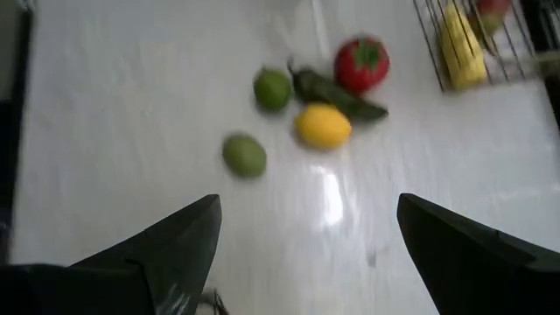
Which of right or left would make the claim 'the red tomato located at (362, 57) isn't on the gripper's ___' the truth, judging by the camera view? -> left
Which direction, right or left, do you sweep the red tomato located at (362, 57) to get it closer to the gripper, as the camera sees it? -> left
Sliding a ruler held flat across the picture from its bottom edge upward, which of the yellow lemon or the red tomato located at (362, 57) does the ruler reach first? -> the yellow lemon
